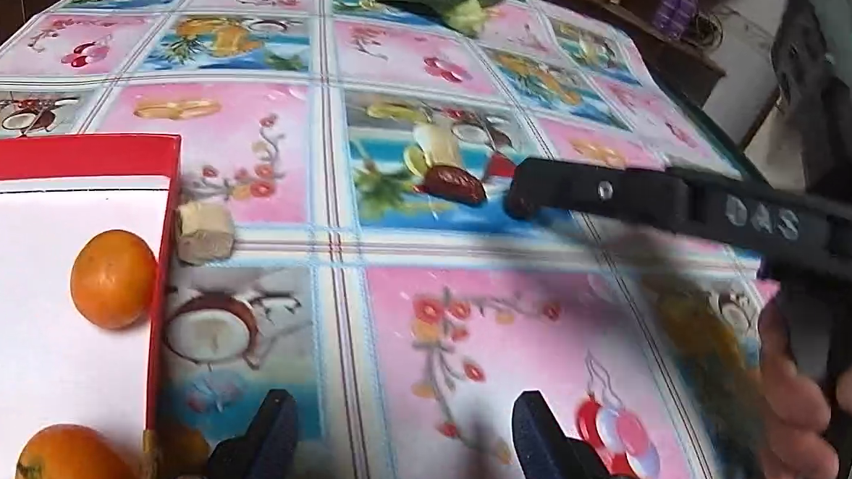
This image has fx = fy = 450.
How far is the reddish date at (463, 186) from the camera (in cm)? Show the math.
Real size ≈ 3.1 cm
Endpoints: (424, 175), (485, 193)
Size in the image = √((485 − 424)² + (193 − 175)²) = 64 px
Distance = focal length × real size / size in the image = 450 × 3.1 / 64 = 21.8 cm
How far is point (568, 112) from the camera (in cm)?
33.9
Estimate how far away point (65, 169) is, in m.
0.148
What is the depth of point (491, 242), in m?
0.207
